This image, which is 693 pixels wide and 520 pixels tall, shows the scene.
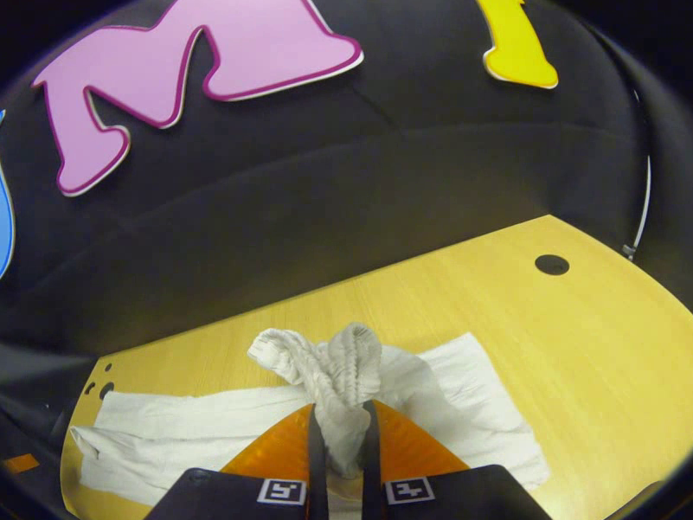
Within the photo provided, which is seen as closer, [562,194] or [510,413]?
[510,413]

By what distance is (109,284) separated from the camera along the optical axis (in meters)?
0.307

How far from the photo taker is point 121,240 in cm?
27.4

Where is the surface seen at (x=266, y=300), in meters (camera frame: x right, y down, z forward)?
(-0.128, 0.073, 0.427)

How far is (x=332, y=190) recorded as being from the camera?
317 mm

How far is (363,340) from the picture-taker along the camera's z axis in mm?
154

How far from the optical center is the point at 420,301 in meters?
0.365

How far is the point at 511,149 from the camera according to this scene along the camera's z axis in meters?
0.318

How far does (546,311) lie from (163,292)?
541 millimetres

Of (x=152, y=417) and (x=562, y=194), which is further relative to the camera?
(x=562, y=194)

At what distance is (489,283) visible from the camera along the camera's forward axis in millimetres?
358

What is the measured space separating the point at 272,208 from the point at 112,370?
1.757ft

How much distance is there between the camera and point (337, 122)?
0.258 m

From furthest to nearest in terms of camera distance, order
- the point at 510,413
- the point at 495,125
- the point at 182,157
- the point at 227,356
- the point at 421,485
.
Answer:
the point at 227,356
the point at 495,125
the point at 182,157
the point at 510,413
the point at 421,485

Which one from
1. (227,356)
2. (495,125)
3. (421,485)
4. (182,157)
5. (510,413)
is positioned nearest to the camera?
(421,485)

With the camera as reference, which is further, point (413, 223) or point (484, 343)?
point (413, 223)

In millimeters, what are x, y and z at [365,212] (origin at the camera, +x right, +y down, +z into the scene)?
(25, -70, 351)

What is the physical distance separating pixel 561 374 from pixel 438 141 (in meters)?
0.329

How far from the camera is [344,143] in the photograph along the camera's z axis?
27.8 centimetres

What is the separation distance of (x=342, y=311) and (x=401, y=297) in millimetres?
89

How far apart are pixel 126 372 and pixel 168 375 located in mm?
145

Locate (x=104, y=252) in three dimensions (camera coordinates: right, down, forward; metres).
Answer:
(-0.333, -0.025, 0.272)

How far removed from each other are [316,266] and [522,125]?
393mm
